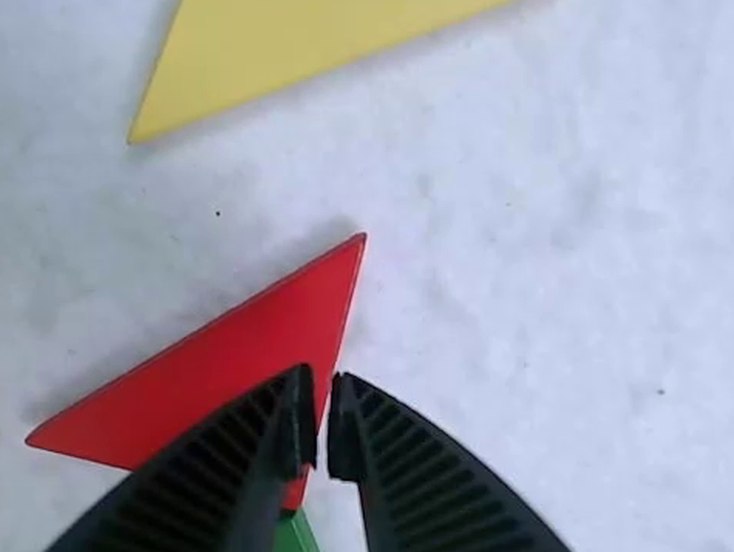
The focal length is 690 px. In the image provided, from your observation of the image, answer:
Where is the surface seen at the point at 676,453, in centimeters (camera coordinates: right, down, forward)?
(7.4, 4.3, 16.9)

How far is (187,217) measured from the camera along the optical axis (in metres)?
0.155

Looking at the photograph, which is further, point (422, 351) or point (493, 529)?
point (422, 351)

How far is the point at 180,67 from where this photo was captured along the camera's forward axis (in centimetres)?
14.3

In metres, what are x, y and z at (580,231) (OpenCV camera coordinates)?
(0.047, -0.010, 0.155)

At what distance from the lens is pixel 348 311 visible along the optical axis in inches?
6.18

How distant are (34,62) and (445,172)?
0.295 feet

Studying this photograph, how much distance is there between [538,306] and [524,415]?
2.7 cm

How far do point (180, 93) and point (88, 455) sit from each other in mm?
89

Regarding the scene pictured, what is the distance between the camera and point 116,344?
164 mm

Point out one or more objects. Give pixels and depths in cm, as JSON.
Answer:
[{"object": "red triangle", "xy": [226, 365], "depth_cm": 16.0}, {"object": "yellow triangle", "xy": [333, 10], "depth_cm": 14.0}]

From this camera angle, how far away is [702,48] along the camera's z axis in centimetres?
14.4

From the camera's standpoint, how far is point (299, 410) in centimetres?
12.6

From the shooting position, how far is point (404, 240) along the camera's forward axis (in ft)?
0.511

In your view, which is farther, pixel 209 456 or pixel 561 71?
pixel 561 71

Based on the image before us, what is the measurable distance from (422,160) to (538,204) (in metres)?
0.027

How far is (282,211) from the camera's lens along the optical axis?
15.4 centimetres
